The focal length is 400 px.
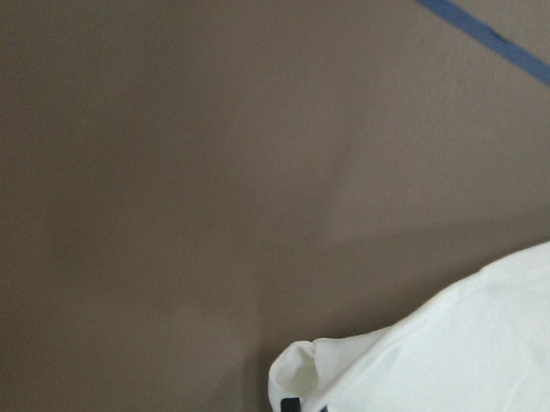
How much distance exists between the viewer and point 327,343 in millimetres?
185

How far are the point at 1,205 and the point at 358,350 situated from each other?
17.4 cm

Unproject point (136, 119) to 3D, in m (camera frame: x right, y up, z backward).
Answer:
(-0.065, 0.041, -0.187)

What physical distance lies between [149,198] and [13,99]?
0.075 m

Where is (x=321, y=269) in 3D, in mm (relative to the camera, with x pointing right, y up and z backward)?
(23, -30, -197)

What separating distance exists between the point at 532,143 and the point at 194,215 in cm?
18.0

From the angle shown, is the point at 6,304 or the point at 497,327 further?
the point at 497,327

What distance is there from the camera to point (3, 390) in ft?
0.583

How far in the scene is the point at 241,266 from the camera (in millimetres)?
192

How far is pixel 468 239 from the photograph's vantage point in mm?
206

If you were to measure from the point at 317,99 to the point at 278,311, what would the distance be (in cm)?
10.6

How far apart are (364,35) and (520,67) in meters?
0.086

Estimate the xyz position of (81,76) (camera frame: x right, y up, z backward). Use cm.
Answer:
(-9.0, 6.1, -18.4)

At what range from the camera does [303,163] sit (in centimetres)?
19.6

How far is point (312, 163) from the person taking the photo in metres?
0.197

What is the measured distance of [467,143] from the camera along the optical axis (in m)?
0.207

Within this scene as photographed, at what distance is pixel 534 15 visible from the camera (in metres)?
0.211

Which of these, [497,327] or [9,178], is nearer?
[9,178]

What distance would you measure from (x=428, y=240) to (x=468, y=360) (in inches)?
2.49

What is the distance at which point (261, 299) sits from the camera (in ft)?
0.633
